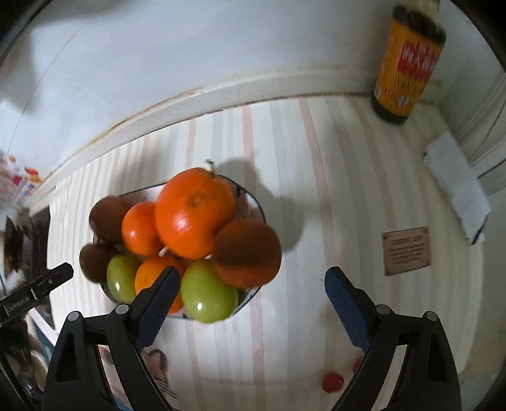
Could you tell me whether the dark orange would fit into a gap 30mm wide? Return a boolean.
false
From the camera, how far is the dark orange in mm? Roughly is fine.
Its depth is about 133mm.
